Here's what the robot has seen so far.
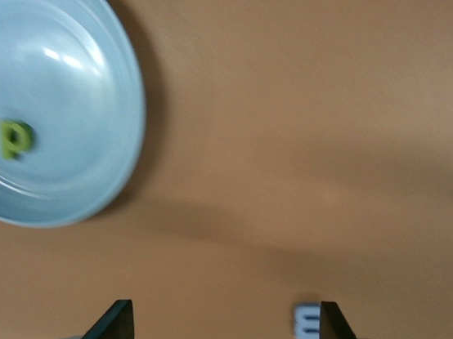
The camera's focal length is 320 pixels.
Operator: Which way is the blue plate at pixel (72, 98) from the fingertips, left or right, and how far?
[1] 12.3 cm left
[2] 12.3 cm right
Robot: 1
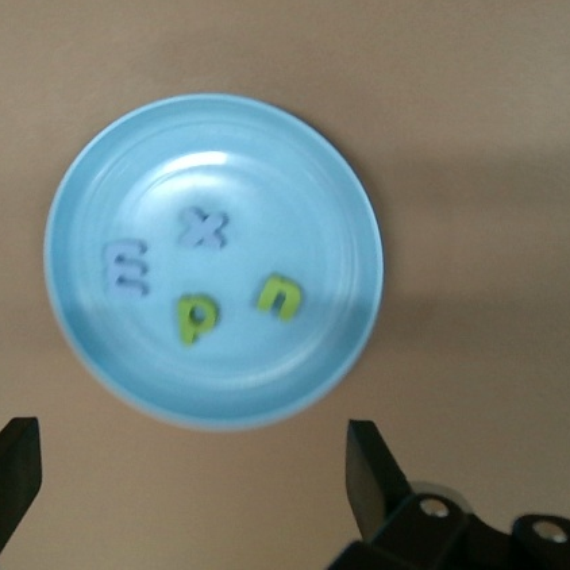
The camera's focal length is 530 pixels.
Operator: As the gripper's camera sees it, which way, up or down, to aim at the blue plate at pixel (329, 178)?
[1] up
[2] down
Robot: 1
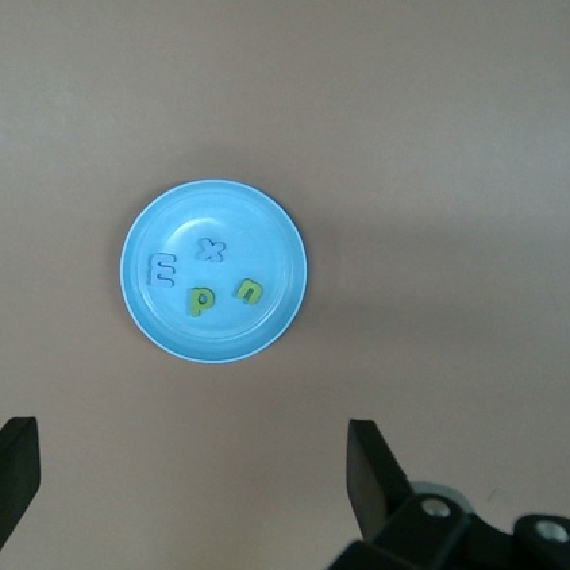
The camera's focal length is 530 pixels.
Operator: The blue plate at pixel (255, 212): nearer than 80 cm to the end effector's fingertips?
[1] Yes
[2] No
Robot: 1
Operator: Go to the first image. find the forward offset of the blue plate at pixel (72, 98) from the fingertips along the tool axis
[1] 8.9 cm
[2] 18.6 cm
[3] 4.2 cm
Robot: 1
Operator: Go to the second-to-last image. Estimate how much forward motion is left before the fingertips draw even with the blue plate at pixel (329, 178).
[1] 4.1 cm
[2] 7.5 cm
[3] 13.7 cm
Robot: 3
